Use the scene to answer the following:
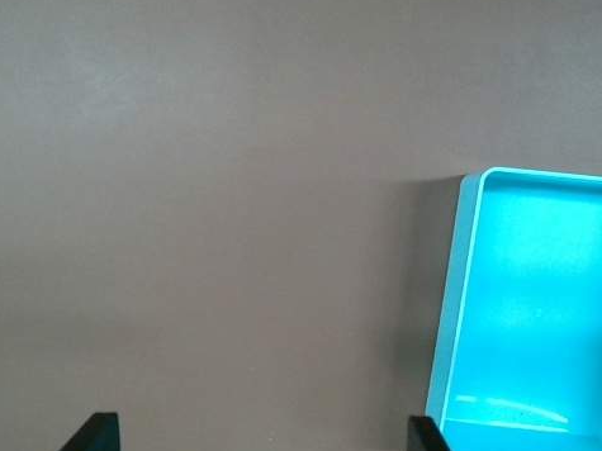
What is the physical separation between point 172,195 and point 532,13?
0.434 metres

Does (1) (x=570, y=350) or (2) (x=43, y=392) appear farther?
(2) (x=43, y=392)

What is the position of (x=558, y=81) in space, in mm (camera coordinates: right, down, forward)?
(275, -153, 527)

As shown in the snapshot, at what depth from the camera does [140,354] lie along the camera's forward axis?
0.595 metres

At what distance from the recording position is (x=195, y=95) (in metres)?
0.547

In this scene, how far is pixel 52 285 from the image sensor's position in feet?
1.928

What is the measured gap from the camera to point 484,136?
539mm

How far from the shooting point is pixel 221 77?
543mm

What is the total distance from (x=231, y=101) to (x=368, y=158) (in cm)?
16.3

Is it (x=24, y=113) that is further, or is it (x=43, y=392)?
(x=43, y=392)

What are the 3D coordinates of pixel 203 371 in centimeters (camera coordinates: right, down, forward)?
(-12.0, 18.0, 59.5)

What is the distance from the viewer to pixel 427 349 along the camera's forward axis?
1.894 feet

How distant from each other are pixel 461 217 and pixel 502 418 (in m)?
0.264

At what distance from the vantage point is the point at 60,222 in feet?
1.889

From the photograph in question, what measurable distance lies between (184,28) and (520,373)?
55.1 centimetres

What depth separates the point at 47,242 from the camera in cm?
58.0

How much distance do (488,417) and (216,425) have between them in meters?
0.337

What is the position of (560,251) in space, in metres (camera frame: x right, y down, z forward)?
(0.295, 0.030, 0.554)

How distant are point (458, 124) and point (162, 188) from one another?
0.337 m

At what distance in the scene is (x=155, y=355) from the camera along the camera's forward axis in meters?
0.595
